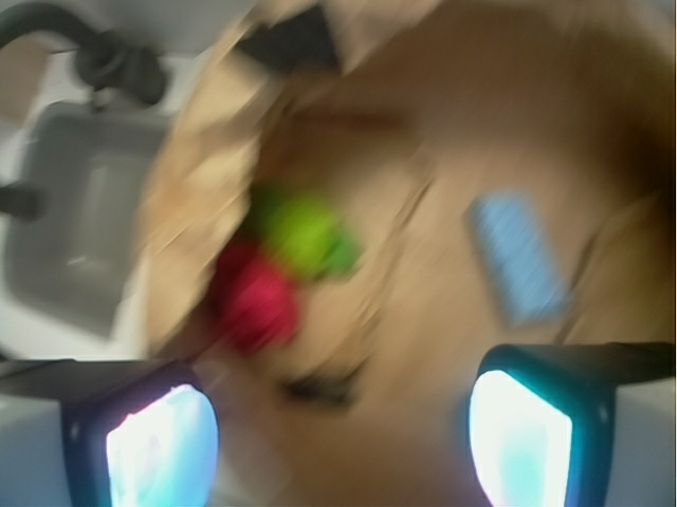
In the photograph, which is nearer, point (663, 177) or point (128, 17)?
point (663, 177)

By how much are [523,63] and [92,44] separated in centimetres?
26.5

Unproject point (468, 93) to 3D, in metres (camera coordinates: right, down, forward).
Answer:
(0.083, -0.094, 0.193)

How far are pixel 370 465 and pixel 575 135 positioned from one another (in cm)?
22.7

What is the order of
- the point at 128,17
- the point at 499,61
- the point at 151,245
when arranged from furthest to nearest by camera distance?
the point at 128,17, the point at 499,61, the point at 151,245

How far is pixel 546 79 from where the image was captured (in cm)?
17.2

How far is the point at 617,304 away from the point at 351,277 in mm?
151

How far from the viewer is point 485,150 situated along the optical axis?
8.08 inches

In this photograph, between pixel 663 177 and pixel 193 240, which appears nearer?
pixel 193 240

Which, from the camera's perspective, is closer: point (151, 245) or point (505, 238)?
point (151, 245)

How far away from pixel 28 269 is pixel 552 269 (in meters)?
0.418

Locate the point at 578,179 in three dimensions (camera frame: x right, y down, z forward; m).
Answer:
(0.148, -0.046, 0.192)

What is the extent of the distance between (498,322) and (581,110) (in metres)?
0.126

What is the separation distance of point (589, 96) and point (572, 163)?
0.038m

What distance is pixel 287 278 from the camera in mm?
197

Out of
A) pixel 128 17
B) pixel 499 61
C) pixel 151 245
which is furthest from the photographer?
pixel 128 17

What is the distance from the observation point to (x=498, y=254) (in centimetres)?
18.3

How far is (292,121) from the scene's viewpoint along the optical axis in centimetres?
22.4

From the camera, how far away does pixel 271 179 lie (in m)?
0.224

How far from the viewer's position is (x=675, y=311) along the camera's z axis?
0.177 m

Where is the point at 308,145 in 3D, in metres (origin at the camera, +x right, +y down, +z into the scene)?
(-0.008, -0.072, 0.222)

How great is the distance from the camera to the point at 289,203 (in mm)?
198

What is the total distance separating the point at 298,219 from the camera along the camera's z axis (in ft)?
0.636
